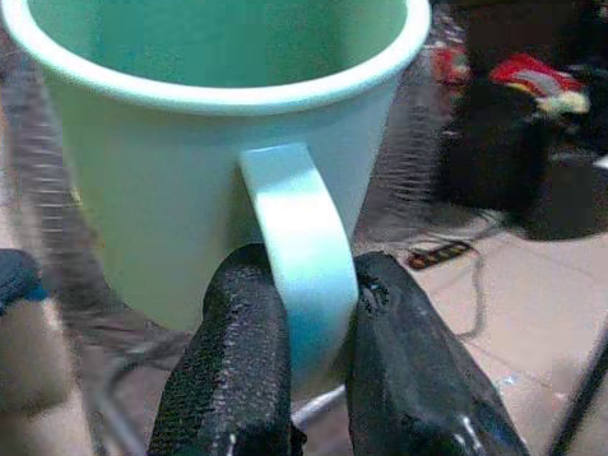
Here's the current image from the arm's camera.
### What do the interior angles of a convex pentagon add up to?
They add up to 540 degrees.

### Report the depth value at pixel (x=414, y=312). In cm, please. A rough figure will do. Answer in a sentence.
I'd estimate 8cm.

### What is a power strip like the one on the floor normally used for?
It is used to plug several electrical devices into one wall outlet.

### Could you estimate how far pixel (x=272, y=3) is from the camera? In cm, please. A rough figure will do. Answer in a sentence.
It's 13cm away.

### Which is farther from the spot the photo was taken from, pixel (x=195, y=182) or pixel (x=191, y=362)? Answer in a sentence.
I think pixel (x=195, y=182).

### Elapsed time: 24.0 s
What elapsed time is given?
The elapsed time given is 24.0 s.

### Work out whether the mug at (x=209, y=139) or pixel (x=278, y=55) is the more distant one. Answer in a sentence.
Pixel (x=278, y=55), it's more distant.

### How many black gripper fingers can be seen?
Two fingers

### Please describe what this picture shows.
Two black gripper fingers hold a pale green mug by its handle, with a blurry, cluttered room and a light tiled floor behind it.

